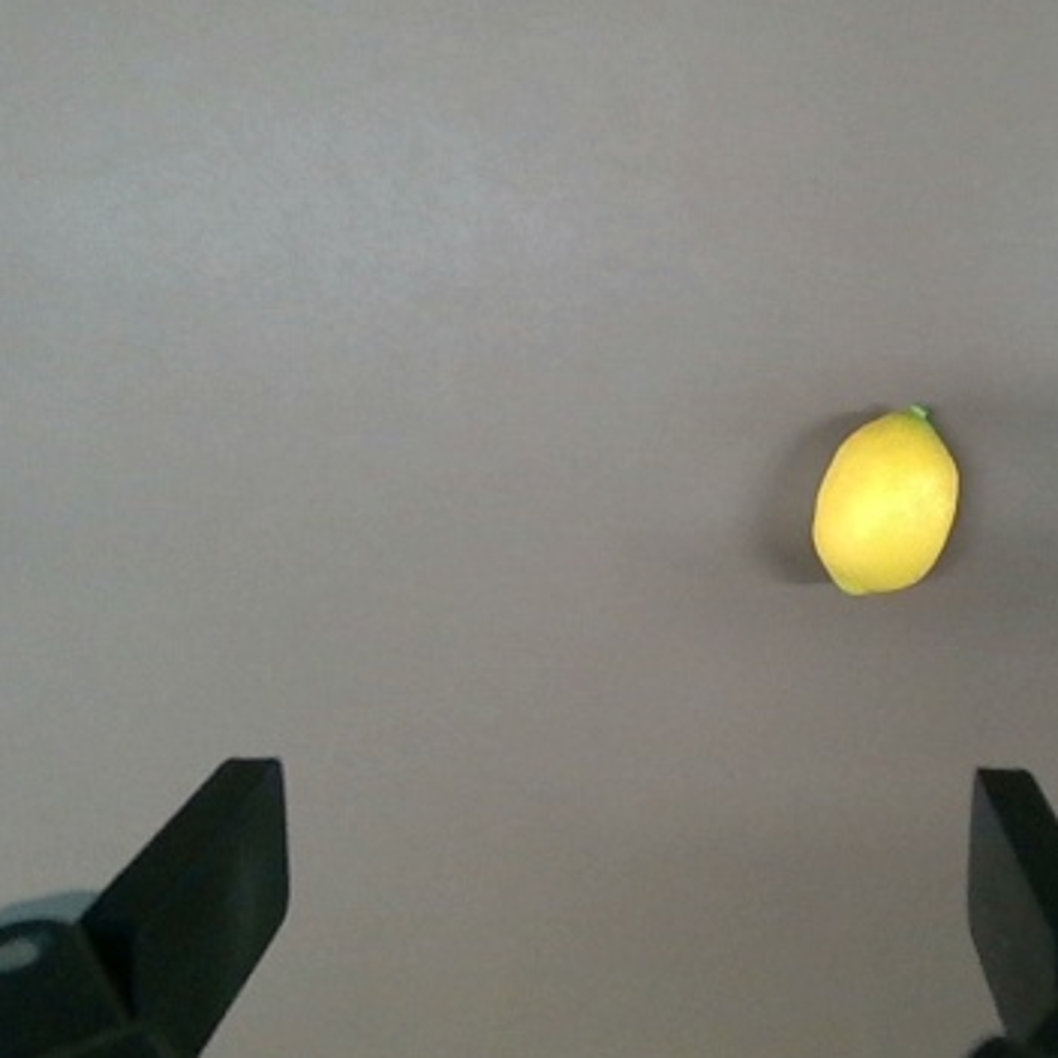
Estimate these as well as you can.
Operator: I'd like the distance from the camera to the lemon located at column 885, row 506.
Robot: The depth is 53.2 centimetres.
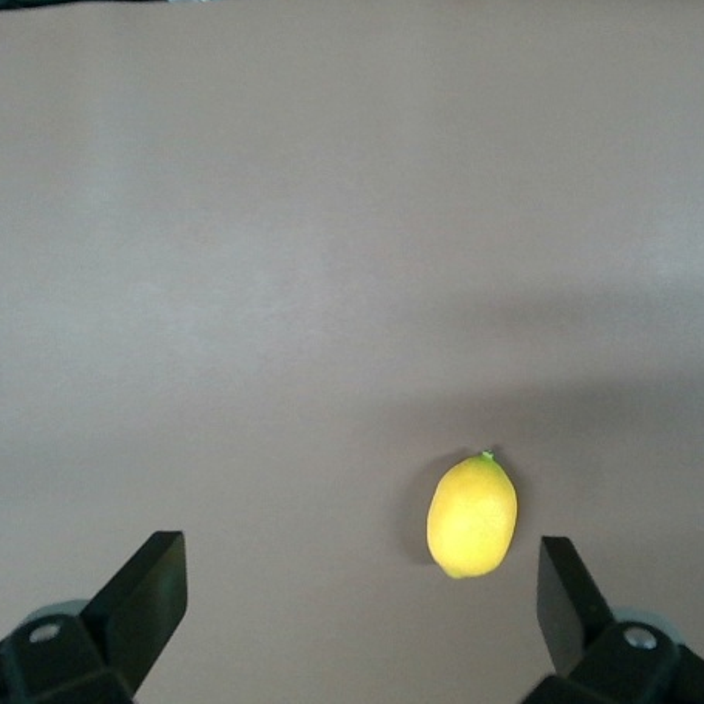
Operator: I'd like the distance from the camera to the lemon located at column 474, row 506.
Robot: The depth is 42.2 centimetres.
